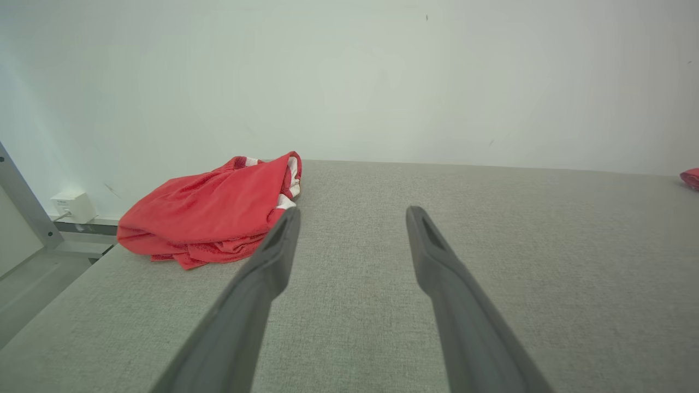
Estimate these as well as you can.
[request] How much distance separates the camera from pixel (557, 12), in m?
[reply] 0.480 meters
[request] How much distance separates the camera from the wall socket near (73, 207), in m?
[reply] 0.734 meters
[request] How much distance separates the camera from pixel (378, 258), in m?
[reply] 0.258 meters
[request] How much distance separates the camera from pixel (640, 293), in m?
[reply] 0.220 meters
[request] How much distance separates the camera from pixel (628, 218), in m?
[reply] 0.312 meters
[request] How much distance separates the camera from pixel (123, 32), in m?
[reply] 0.544 meters
